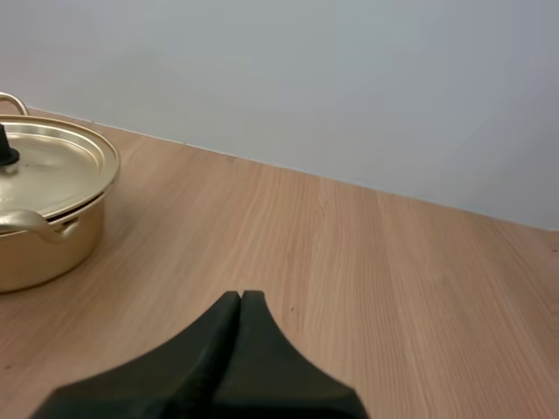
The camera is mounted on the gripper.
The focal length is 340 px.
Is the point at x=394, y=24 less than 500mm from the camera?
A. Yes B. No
A
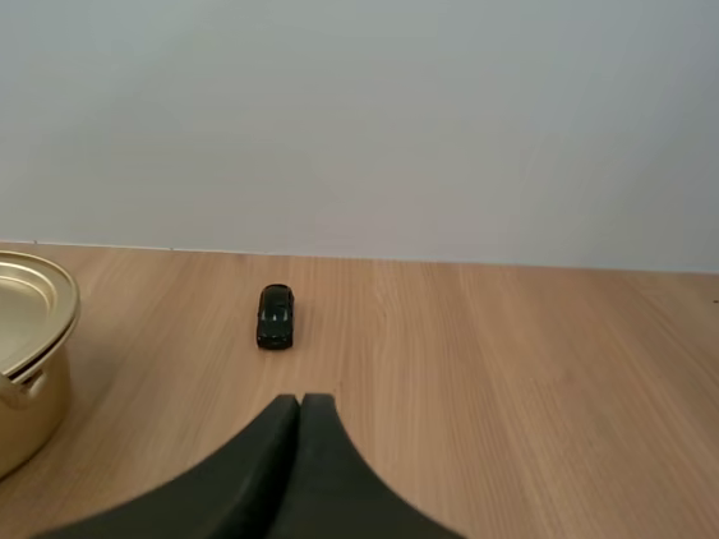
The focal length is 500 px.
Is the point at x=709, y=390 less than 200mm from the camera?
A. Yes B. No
B
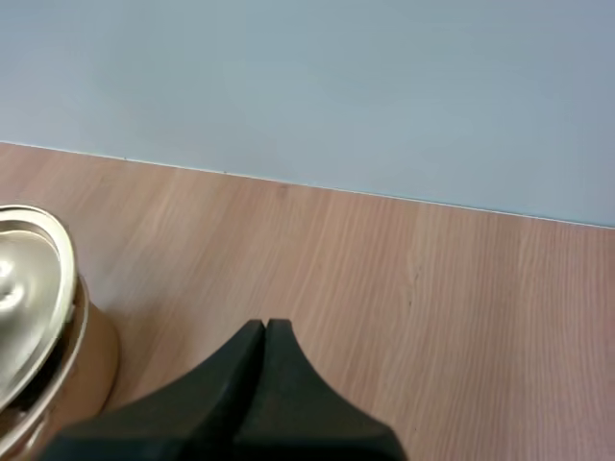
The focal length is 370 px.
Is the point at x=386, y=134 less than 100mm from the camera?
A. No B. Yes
A
